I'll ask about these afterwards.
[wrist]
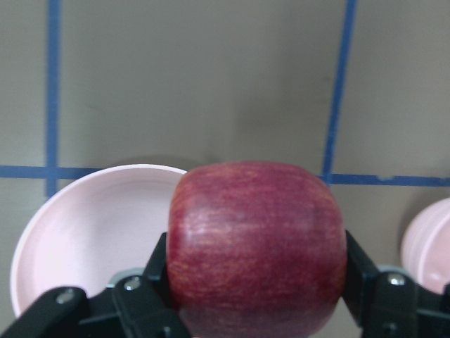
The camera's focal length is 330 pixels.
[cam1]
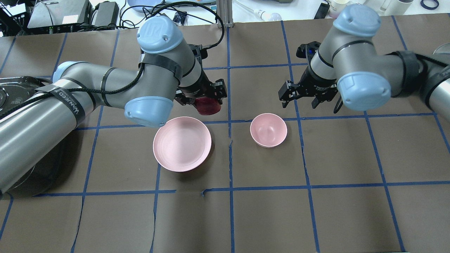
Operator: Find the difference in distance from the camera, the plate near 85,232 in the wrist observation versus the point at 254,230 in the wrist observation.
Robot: 16.0 cm.
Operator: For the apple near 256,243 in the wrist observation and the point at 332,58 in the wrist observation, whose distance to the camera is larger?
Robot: The point at 332,58 in the wrist observation.
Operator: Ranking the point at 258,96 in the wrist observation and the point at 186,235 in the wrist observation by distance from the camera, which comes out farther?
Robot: The point at 258,96 in the wrist observation.
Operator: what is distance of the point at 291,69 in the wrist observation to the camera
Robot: 28.9 cm.
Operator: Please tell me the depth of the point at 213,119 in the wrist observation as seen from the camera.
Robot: 28.6 cm.
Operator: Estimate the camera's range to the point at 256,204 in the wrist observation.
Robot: 12.0 cm.
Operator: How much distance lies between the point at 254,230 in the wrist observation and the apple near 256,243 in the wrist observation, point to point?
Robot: 0.5 cm.
